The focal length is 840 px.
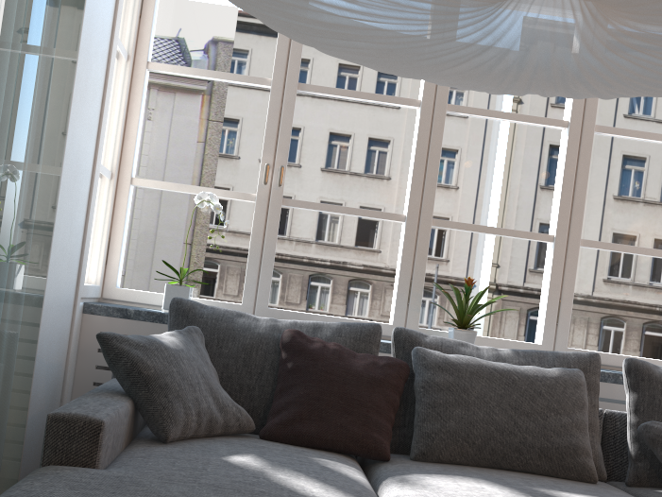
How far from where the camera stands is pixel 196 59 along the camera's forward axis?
2389 inches

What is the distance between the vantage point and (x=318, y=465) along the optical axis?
254 cm

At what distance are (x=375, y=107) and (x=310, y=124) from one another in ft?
15.8

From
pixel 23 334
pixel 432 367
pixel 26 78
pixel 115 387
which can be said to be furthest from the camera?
pixel 432 367

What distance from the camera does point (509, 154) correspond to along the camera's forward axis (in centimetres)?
5443

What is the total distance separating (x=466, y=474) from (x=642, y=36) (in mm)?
1664

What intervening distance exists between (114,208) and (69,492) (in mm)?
2076

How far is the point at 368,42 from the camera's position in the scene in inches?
64.9

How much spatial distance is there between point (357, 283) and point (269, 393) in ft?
183

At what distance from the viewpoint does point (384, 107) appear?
5922 cm

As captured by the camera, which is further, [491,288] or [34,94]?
[491,288]

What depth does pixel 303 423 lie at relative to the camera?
284cm

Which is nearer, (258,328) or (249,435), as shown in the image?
(249,435)

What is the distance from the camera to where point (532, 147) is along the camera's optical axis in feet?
177

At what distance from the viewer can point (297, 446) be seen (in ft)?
9.25

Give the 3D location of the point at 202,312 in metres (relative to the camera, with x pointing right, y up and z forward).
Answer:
(-0.49, -0.24, 3.14)

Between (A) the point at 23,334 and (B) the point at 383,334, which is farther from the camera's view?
(B) the point at 383,334

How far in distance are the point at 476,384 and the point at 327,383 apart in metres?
0.54

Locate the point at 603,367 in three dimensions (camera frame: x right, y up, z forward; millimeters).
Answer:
(1248, -545, 3872)

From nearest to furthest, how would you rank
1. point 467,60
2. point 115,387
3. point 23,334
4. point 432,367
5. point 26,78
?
point 467,60
point 26,78
point 23,334
point 115,387
point 432,367

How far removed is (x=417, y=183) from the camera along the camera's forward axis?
384 centimetres

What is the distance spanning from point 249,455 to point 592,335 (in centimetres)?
5148

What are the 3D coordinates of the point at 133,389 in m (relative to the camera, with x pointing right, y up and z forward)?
(-0.63, -0.45, 2.61)
